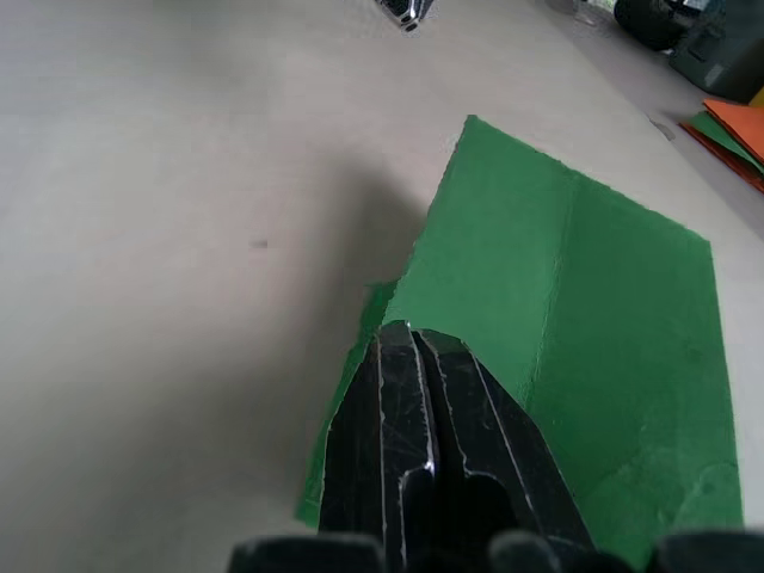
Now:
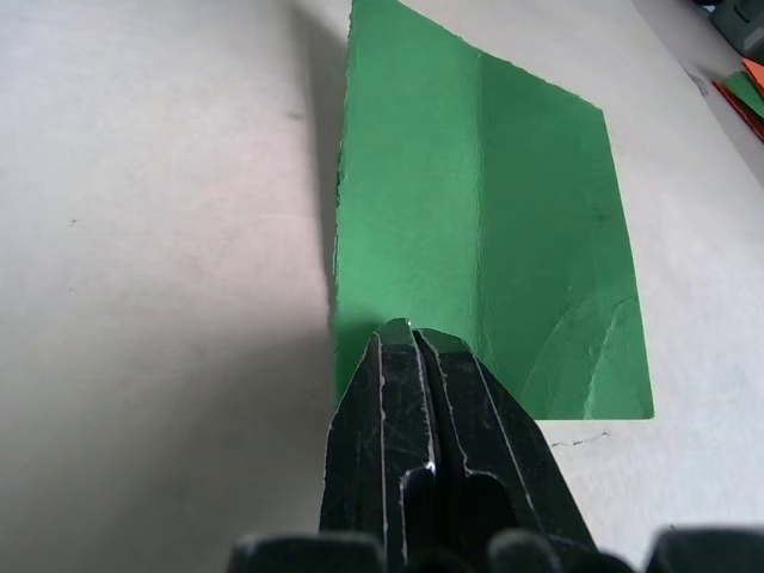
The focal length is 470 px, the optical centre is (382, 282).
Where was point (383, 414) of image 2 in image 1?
on the gripper
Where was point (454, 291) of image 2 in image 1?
hidden
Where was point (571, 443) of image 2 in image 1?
hidden
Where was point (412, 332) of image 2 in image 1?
on the gripper
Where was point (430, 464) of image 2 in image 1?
on the gripper
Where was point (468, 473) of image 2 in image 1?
on the gripper
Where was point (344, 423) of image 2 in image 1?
on the gripper
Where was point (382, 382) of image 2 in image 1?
on the gripper
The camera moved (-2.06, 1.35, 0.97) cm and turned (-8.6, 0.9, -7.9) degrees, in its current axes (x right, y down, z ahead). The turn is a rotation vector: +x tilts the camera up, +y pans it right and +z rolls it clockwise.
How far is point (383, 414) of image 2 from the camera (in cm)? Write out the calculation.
Same point in image 1: it moves with the camera, so can't triangulate
Depth by eye ≈ 6.4 cm
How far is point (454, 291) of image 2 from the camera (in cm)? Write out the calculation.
Same point in image 1: hidden, so can't triangulate
Depth by eye ≈ 11.8 cm
